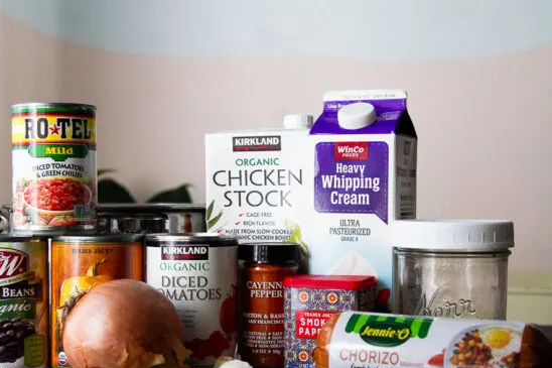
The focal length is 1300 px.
How far is the trader joe's pumpkin puree can at (x=84, y=276) from where the picture was taken?
1.005 m
Tell me if the yellow onion is nearer to the camera than 1.4 m. (Y/N)
Y
the depth at the cayenne pepper spice jar at (x=264, y=302)?
1.025 m
The spot at (x=120, y=345) — depth?
0.937 m
Find the real distance, not the image one, between the trader joe's pumpkin puree can at (x=84, y=276) and the cayenne pepper spice jar at (x=264, y=302).
0.143 m
